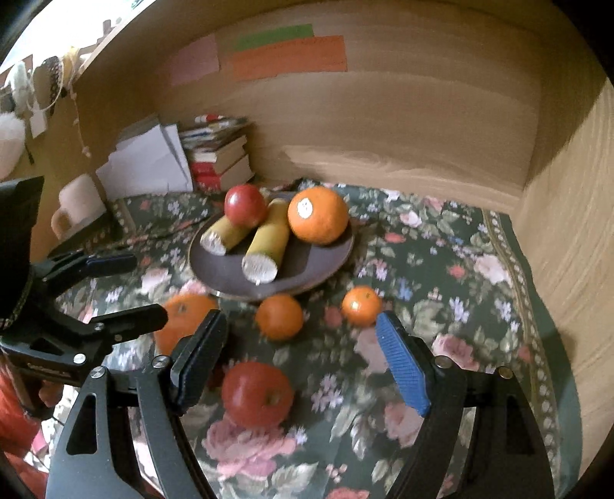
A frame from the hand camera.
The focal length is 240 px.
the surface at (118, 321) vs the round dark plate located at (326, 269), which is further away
round dark plate located at (326, 269)

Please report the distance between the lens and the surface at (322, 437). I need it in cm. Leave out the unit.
12.2

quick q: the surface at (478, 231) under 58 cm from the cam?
yes

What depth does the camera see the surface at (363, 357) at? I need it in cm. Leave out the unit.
17.0

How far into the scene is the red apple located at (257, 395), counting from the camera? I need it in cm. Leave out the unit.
11.8

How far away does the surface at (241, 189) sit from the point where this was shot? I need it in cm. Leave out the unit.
24.0

